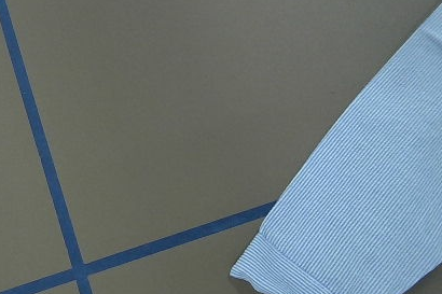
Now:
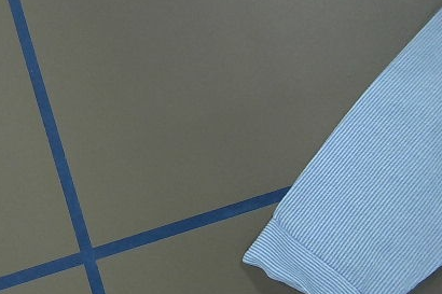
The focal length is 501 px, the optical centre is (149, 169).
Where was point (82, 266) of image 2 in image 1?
[74, 282]
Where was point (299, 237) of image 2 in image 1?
[284, 251]
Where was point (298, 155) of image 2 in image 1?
[282, 170]
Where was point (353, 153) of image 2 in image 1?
[336, 168]
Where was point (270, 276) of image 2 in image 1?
[256, 289]
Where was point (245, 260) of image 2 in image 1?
[232, 273]
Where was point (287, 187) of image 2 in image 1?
[272, 202]
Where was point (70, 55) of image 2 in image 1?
[61, 76]
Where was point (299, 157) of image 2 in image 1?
[284, 173]
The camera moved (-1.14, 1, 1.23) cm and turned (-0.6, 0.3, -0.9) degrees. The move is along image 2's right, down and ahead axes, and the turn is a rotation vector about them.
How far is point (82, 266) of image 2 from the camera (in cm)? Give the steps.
Match in image 1: (74, 282)
Lens distortion: small
Corrected for the turn = (74, 282) rotated by (0.6, -0.3, 0.9) degrees = (70, 275)
Disparity in x = 70 - 82 = -12 px
Pixels from centre = 70 - 149 = -79 px
Depth = (focal length · move right - pixels from centre · move ahead) / disparity = (501 · (-1.14) - (-79) · 1.23) / (-12) = (-571.14 - (-97.17)) / (-12) = -473.97 / (-12) = 39.5 cm
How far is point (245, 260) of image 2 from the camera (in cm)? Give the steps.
Match in image 1: (232, 273)
Lens distortion: small
Corrected for the turn = (232, 273) rotated by (0.6, -0.3, 0.9) degrees = (228, 269)
Disparity in x = 228 - 245 = -17 px
Pixels from centre = 228 - 149 = 79 px
Depth = (focal length · move right - pixels from centre · move ahead) / disparity = (501 · (-1.14) - 79 · 1.23) / (-17) = (-571.14 - 97.17) / (-17) = -668.31 / (-17) = 39.3 cm
